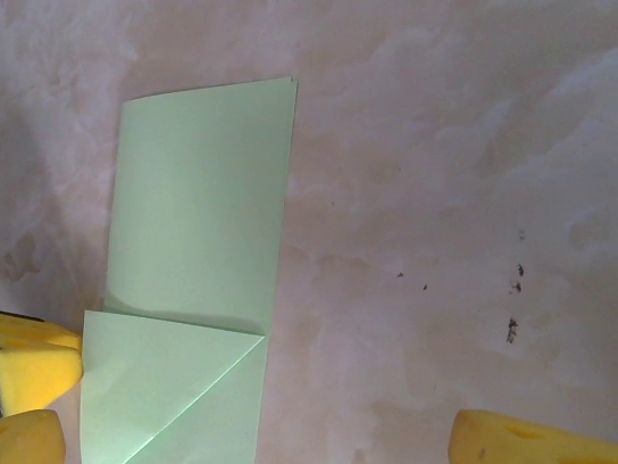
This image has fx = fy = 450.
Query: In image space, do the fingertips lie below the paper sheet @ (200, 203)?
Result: Yes
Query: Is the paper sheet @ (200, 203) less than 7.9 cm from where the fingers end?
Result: No
